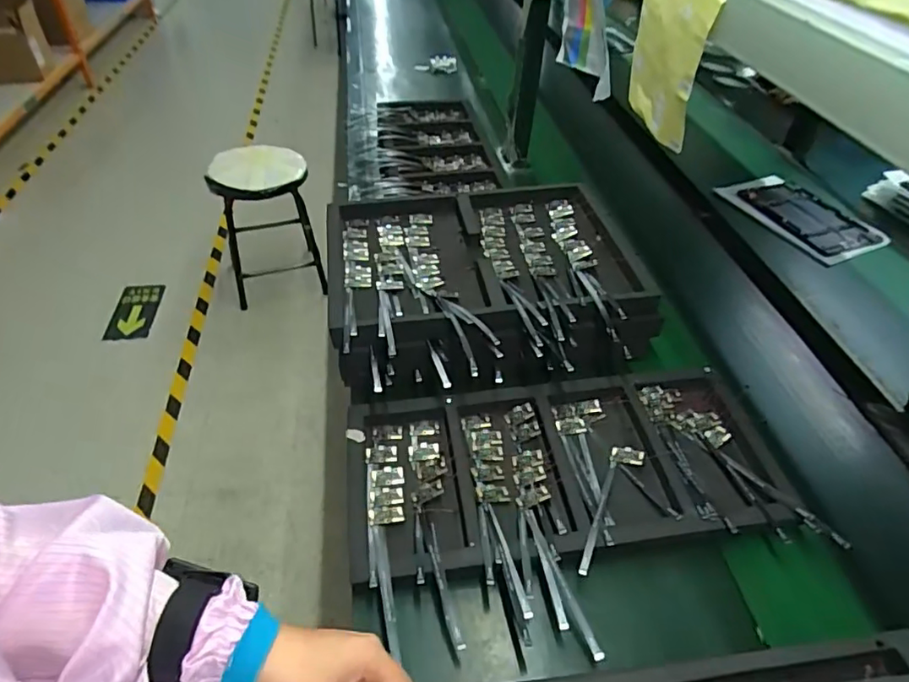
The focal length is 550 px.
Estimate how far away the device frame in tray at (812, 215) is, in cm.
115.2
